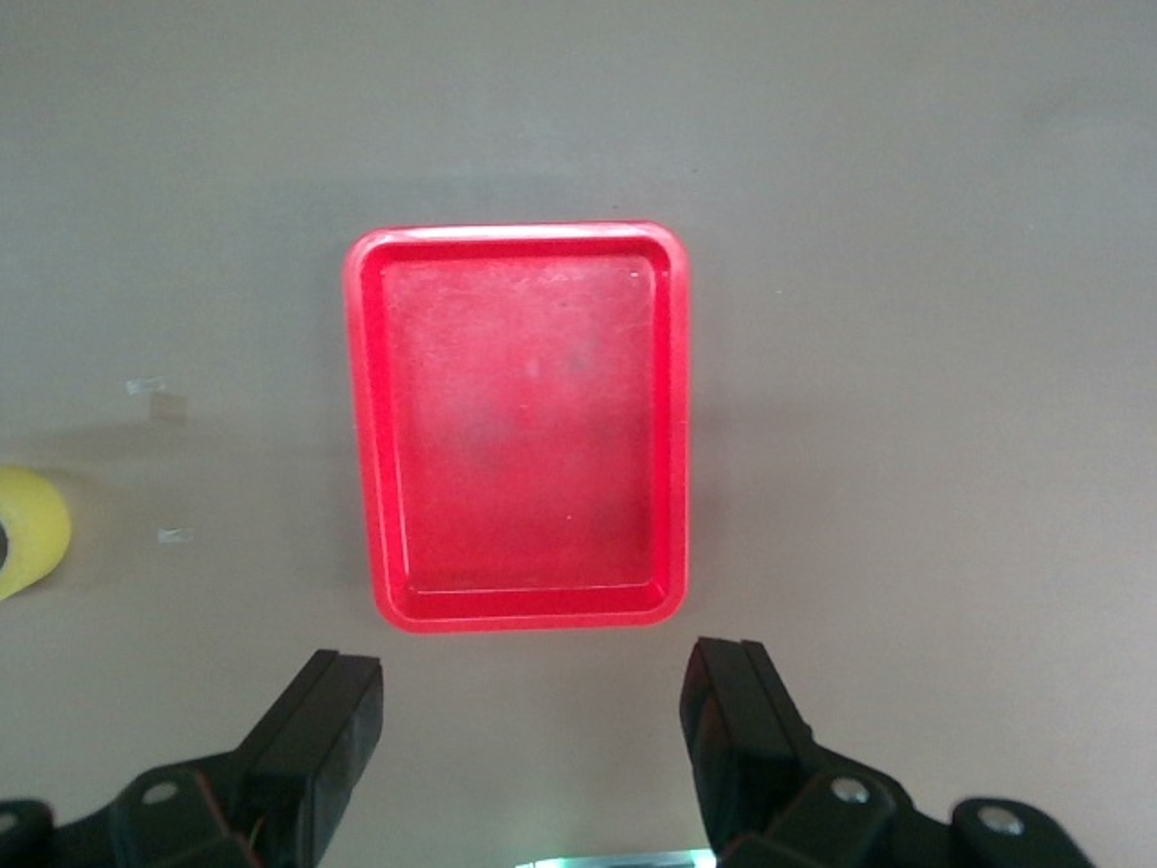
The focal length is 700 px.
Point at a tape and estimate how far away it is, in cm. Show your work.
Location: (28, 530)
Opposite edges: (36, 472), (36, 581)
Size in the image = 581 − 472 = 109 px
True size ≈ 9.0 cm
Distance from the camera = focal length × true size ÷ size in the image = 700 × 9.0 ÷ 109 = 57.8 cm
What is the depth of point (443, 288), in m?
0.564
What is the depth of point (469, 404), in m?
0.584
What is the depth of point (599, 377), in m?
0.583
